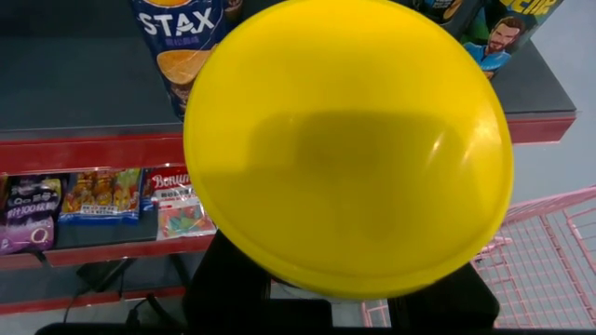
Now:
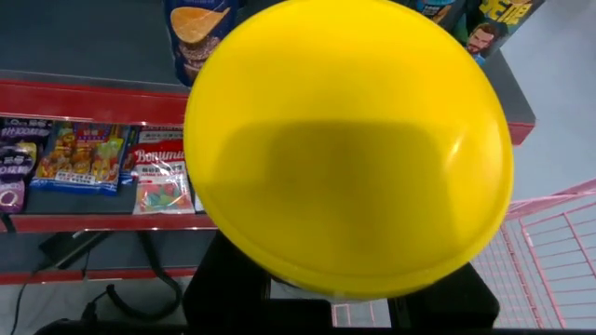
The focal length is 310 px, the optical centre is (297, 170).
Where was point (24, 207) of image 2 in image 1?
[55, 242]
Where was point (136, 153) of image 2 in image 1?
[154, 178]
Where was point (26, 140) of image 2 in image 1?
[50, 177]
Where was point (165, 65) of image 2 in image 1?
[164, 103]
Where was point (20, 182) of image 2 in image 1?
[49, 219]
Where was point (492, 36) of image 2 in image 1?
[517, 30]
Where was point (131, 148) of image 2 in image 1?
[149, 174]
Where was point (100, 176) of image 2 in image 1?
[121, 205]
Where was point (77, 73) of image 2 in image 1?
[77, 124]
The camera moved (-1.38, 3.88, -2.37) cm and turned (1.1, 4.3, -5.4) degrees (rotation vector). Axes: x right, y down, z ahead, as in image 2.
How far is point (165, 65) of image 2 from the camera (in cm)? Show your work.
Same point in image 1: (164, 103)
Lens distortion: small
Corrected for the turn = (164, 103) rotated by (-1.1, -4.3, 5.4) degrees = (143, 93)
Disparity in y = 93 − 65 = 28 px
Pixels from centre = 93 − 170 = -77 px
Depth = (focal length × move down − pixels from centre × move ahead) ÷ disparity = (310 × 3.88 − (-77) × (-2.37)) ÷ 28 = (1202.8 − 182.49) ÷ 28 = 1020.31 ÷ 28 = 36.4 cm
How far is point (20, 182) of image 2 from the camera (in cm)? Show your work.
Same point in image 1: (49, 219)
Lens distortion: small
Corrected for the turn = (49, 219) rotated by (-1.1, -4.3, 5.4) degrees = (3, 202)
Disparity in y = 202 − 182 = 20 px
Pixels from centre = 202 − 170 = 32 px
Depth = (focal length × move down − pixels from centre × move ahead) ÷ disparity = (310 × 3.88 − 32 × (-2.37)) ÷ 20 = (1202.8 − (-75.84)) ÷ 20 = 1278.64 ÷ 20 = 63.9 cm
